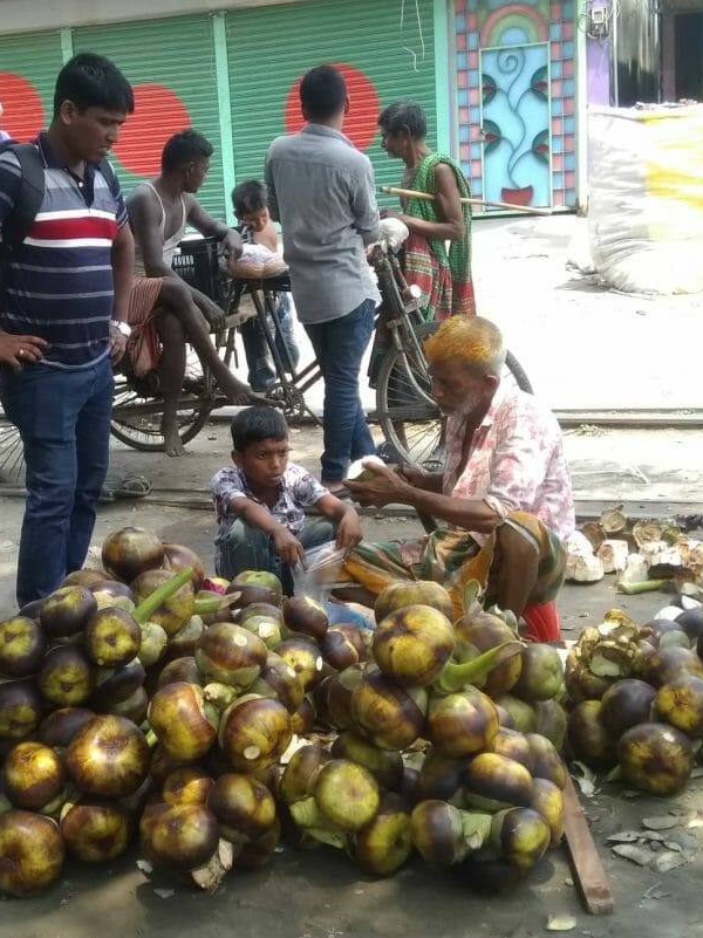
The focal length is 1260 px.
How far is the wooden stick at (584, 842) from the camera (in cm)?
301.8
